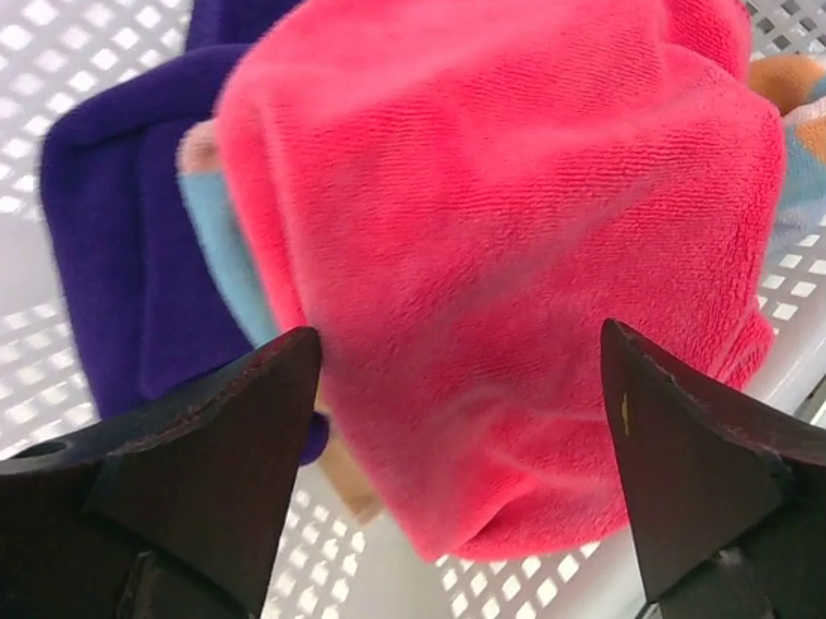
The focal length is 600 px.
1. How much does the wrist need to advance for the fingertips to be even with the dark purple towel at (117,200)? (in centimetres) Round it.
4 centimetres.
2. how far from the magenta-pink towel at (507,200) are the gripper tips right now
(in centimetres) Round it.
4 centimetres.
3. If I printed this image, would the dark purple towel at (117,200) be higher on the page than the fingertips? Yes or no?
Yes.
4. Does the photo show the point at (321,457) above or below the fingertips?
Below.
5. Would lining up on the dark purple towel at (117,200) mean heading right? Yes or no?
No.
